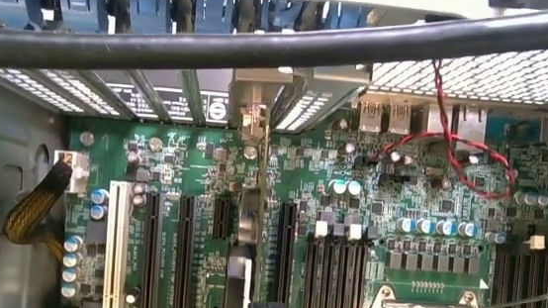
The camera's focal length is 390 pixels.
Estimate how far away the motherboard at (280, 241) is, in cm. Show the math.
Actual size ≈ 28.6 cm
Edges: (65, 238), (538, 246)
Size in the image = √((538 - 65)² + (246 - 238)²) = 473 px
Distance from the camera = focal length · actual size / size in the image = 390 · 28.6 / 473 = 23.6 cm
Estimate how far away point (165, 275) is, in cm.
24.1
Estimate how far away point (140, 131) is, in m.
0.239
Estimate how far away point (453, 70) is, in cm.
16.9
